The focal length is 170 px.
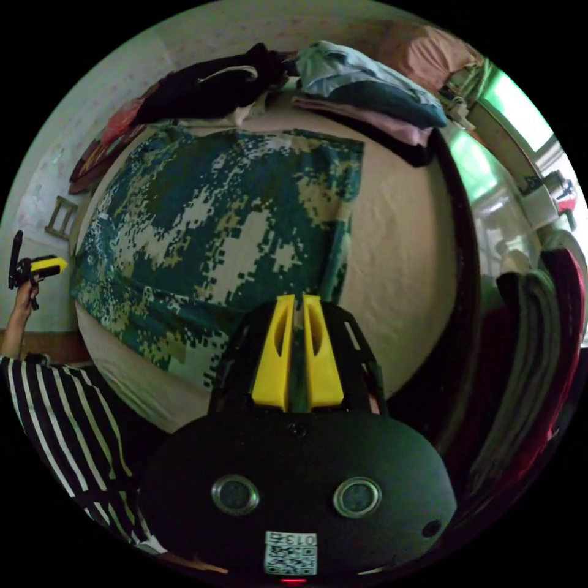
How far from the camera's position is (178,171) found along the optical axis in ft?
0.896

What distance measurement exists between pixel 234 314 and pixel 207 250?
4.52 inches

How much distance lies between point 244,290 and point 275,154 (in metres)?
0.272

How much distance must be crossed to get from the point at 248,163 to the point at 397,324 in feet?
1.285

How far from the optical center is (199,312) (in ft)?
0.785

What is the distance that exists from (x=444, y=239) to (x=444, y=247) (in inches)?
0.62

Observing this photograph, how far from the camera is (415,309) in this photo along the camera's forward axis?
23.8 cm

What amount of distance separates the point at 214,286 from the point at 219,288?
1.1 cm

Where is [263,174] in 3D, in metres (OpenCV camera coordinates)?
(-0.059, -0.224, 0.261)

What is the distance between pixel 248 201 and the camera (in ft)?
0.840

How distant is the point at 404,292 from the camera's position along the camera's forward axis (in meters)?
0.241

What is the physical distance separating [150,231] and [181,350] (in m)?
0.245

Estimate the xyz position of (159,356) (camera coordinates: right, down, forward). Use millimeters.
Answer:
(-241, 103, 237)

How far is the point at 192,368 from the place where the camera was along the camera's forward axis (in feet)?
0.765

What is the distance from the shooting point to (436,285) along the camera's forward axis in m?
0.240

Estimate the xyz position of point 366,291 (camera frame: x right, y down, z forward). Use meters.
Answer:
(0.106, -0.009, 0.243)

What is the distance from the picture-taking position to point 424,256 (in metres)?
0.244

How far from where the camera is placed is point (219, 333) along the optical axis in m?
0.233
